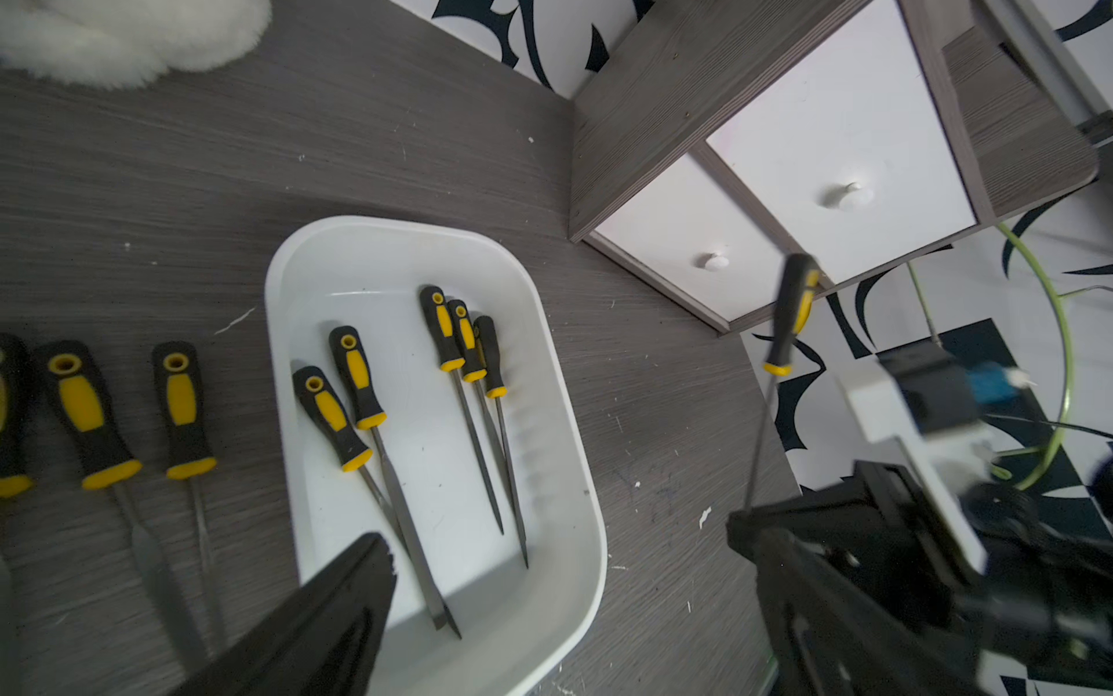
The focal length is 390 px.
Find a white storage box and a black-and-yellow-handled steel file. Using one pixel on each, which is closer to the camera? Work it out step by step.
White storage box: pixel (349, 271), depth ≈ 24.5 cm
Black-and-yellow-handled steel file: pixel (179, 390), depth ≈ 18.4 cm
Comparison: 18.4 < 24.5
Answer: black-and-yellow-handled steel file
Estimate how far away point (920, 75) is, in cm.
29.5
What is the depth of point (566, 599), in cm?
23.7
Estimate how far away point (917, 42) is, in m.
0.28
